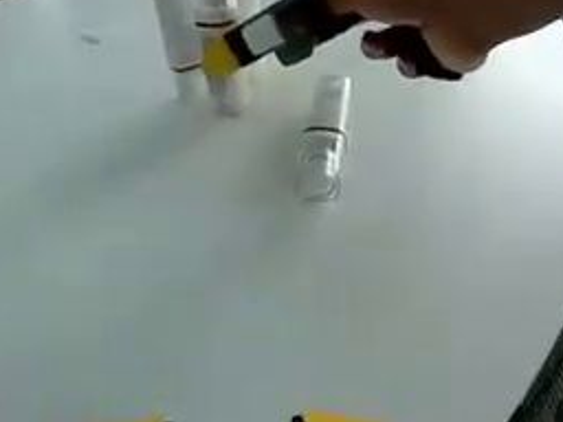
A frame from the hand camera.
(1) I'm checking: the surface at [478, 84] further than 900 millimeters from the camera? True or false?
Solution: false
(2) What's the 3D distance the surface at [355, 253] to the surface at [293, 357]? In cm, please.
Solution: 7.3
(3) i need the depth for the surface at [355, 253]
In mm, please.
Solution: 259
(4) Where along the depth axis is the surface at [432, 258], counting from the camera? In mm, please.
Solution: 254
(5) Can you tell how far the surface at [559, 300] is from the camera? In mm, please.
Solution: 224
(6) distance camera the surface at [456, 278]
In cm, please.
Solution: 24.2
